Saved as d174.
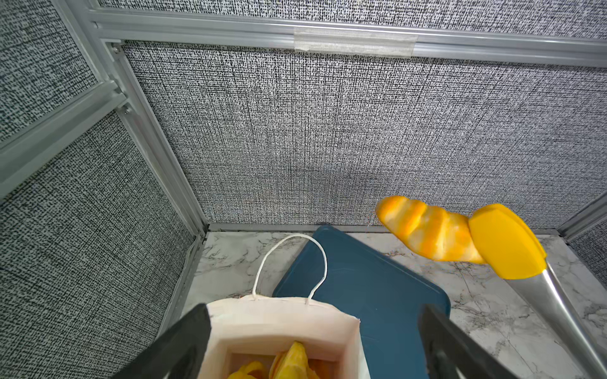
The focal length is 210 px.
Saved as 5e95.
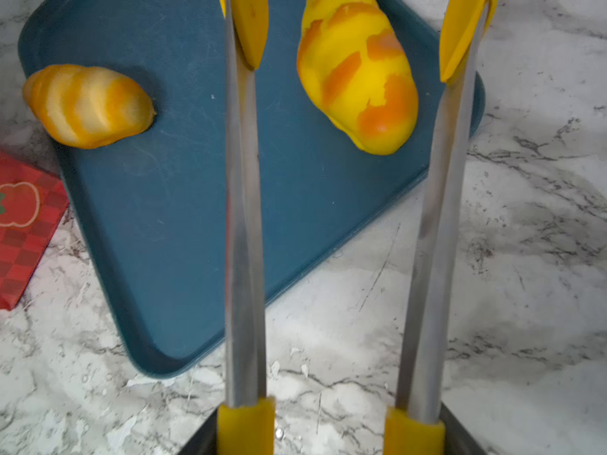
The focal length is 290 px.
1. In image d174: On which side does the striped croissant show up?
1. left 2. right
2. right
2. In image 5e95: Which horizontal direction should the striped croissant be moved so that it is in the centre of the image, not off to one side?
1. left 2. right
2. right
